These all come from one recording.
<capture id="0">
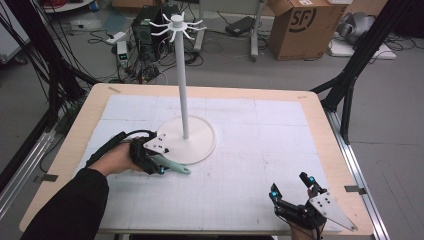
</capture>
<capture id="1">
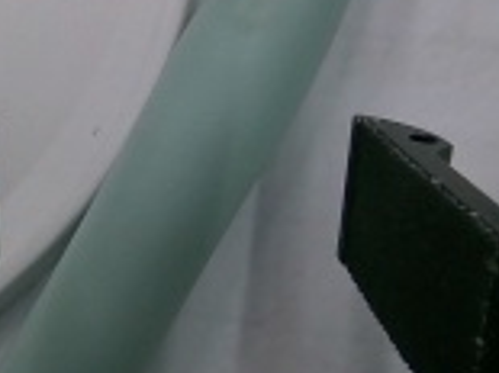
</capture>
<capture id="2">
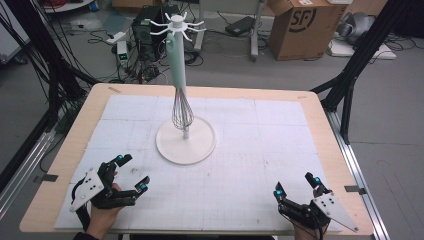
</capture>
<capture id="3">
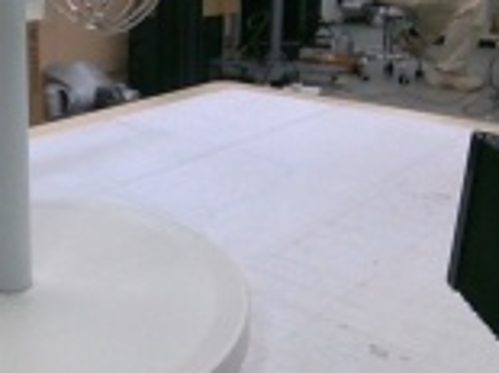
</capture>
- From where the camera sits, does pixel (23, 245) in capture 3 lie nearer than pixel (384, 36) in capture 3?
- yes
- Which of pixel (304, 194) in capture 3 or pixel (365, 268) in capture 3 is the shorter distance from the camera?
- pixel (365, 268) in capture 3
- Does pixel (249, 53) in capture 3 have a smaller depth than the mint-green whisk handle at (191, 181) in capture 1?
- no
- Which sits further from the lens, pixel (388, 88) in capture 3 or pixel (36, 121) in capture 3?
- pixel (388, 88) in capture 3
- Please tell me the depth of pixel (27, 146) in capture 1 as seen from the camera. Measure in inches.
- 5.1 in
